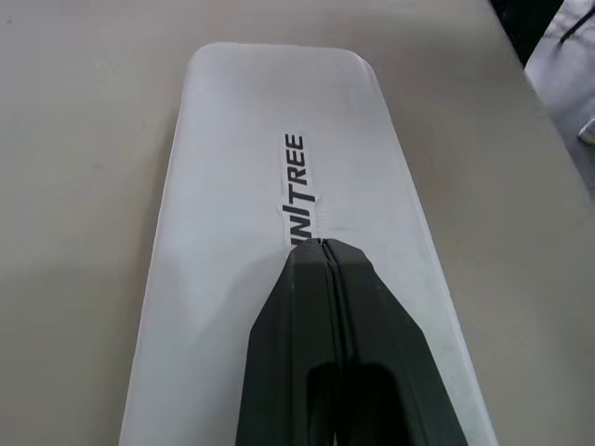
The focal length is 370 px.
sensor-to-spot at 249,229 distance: 4.2 inches.
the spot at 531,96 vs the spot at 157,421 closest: The spot at 157,421.
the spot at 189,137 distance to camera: 5.0 inches.
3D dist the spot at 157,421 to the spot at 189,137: 3.4 inches.
